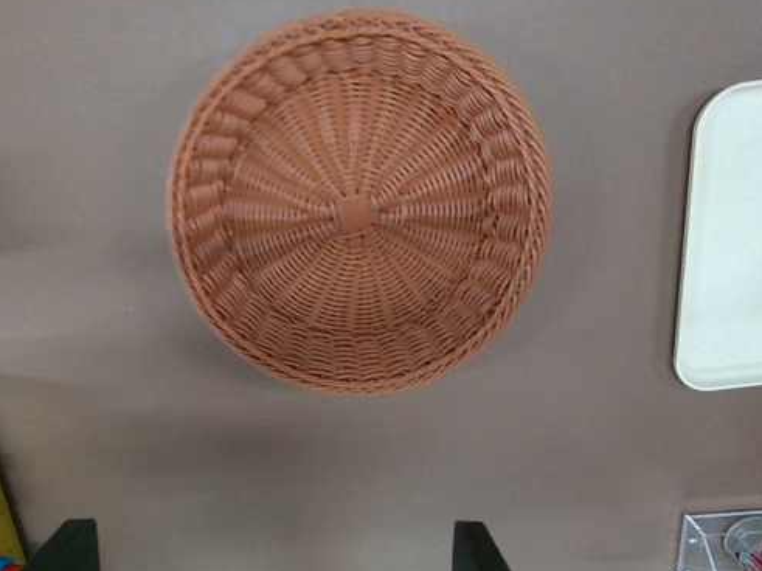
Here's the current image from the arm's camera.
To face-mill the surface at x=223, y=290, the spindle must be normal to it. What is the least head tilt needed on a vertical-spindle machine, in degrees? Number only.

59

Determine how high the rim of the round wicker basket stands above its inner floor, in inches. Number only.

2

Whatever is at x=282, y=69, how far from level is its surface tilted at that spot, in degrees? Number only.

61

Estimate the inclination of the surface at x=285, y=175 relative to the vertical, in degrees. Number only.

88

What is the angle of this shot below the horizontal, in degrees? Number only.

73

